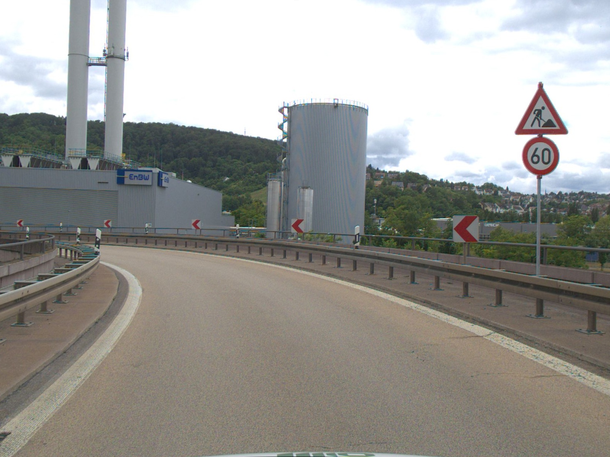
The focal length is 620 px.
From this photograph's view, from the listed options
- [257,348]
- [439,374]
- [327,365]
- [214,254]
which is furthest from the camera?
[214,254]

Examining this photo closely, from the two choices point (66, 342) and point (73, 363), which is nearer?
point (73, 363)

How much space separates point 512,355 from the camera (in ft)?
23.4

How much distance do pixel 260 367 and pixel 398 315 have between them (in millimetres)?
4082

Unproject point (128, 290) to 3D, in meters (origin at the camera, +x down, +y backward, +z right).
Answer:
(1.45, -15.01, -4.33)

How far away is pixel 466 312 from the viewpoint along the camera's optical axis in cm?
1032

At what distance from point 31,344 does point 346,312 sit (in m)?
5.19

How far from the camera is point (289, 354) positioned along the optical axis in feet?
24.4

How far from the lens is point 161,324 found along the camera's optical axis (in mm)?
9772

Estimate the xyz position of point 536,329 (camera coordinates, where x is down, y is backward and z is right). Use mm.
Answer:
(1306, -8440, 3144)

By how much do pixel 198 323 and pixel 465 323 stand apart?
418 cm

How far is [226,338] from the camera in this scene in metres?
8.52

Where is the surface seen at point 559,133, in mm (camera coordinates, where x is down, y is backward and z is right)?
(-1420, -9695, 3986)

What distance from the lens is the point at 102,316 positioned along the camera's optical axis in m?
10.3

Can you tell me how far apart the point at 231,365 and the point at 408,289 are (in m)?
7.34

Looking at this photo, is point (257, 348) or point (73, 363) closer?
point (73, 363)

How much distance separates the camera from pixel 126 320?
1018 centimetres

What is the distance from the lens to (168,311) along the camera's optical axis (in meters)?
11.2

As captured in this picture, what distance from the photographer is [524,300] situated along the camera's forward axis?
1149cm

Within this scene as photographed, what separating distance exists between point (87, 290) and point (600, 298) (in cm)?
1058

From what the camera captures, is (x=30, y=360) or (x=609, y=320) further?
(x=609, y=320)

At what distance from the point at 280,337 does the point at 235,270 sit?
12.2 metres

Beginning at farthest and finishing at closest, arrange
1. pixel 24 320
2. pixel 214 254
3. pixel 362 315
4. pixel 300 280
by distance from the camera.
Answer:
pixel 214 254 > pixel 300 280 > pixel 362 315 > pixel 24 320
